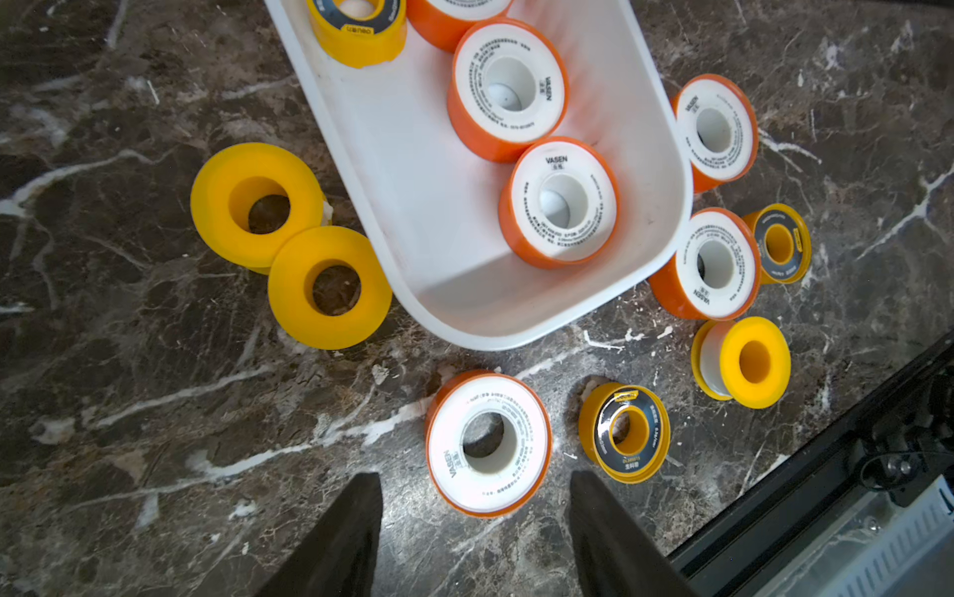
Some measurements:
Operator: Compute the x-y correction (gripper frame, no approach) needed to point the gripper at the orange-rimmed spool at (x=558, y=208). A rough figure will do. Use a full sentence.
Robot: To center the orange-rimmed spool at (x=558, y=208) on the tool axis, the gripper moves 5 cm to the right and 4 cm up.
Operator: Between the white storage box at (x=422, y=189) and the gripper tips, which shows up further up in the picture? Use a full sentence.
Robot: In the picture, the white storage box at (x=422, y=189) appears further up.
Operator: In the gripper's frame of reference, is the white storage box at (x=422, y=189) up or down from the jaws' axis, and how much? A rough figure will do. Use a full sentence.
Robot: For the arm to point straight at the white storage box at (x=422, y=189), its up/down shift in the tool frame is 5 cm up.
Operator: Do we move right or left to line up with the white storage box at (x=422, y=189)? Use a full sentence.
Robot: Relative to the gripper, the white storage box at (x=422, y=189) is on the left.
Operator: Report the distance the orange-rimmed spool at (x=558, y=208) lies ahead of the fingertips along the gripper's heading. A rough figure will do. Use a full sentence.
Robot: Moving straight along its axis, the tool tip reaches the level of the orange-rimmed spool at (x=558, y=208) after 16 cm.
